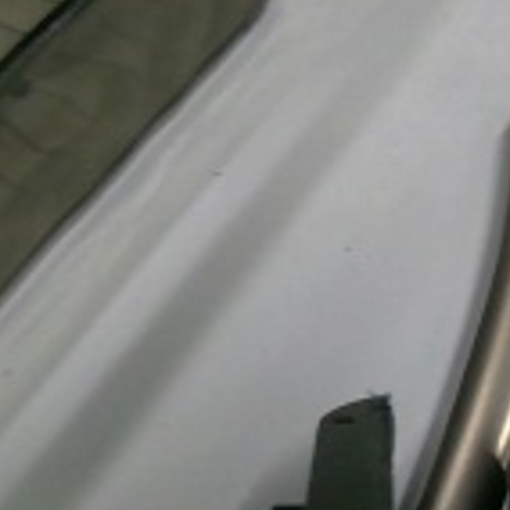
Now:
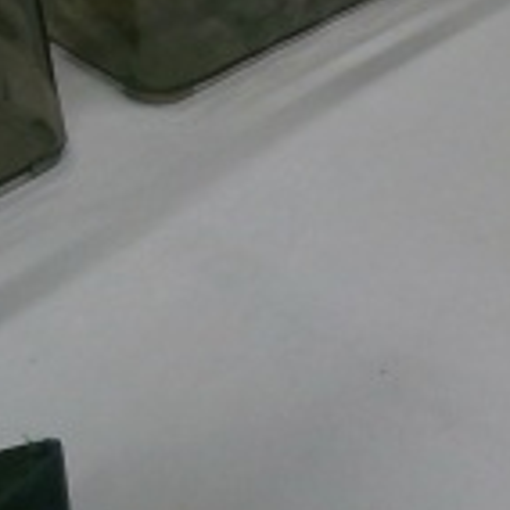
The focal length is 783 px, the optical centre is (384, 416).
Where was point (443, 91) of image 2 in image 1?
out of view
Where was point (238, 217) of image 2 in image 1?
[491, 36]
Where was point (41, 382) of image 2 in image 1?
[369, 273]
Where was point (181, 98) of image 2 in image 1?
out of view
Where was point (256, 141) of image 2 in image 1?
out of view
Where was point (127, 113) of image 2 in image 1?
out of view
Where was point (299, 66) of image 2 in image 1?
out of view
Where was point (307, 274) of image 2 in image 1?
out of view
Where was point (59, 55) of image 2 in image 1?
out of view
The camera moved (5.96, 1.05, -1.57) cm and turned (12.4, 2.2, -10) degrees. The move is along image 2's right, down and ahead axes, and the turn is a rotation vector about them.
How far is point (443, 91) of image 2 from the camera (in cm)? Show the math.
Match in image 1: out of view, so can't triangulate
Depth: about 23.2 cm
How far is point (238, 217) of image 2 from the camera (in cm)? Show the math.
Match in image 1: (491, 36)
Lens distortion: small
With the camera's turn undone = (491, 36) rotated by (-12.4, -2.2, 10) degrees = (499, 248)
Shift in x = 499 - 238 = 261 px
Pixels from centre = 499 - 384 = 115 px
Depth = (focal length * move right - pixels from centre * move ahead) / shift = (783 * 5.96 - 115 * (-1.57)) / 261 = (4666.68 - (-180.55)) / 261 = 4847.23 / 261 = 18.6 cm
